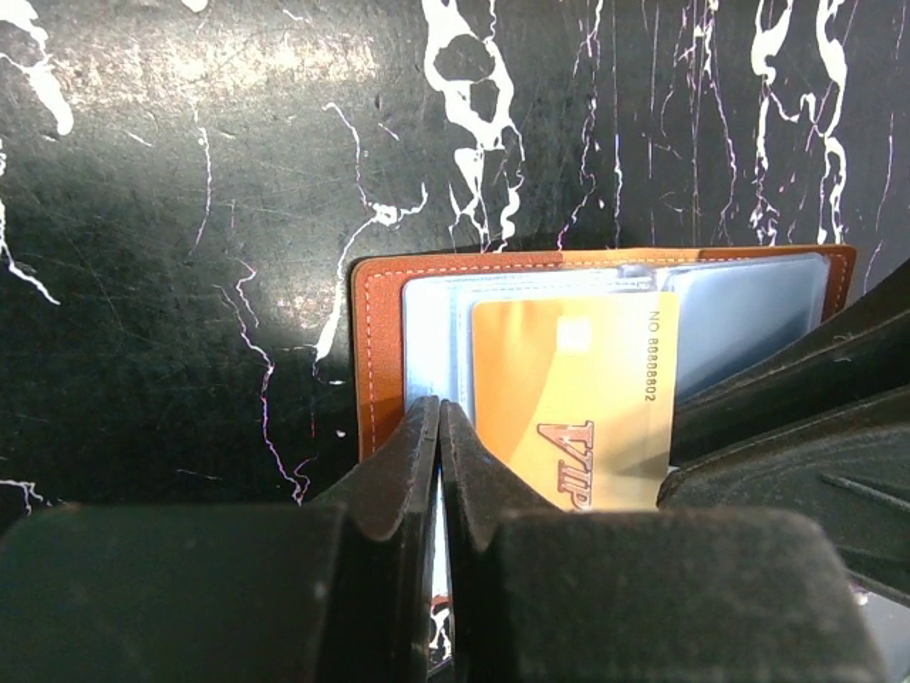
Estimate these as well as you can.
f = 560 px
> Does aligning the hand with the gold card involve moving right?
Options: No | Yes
Yes
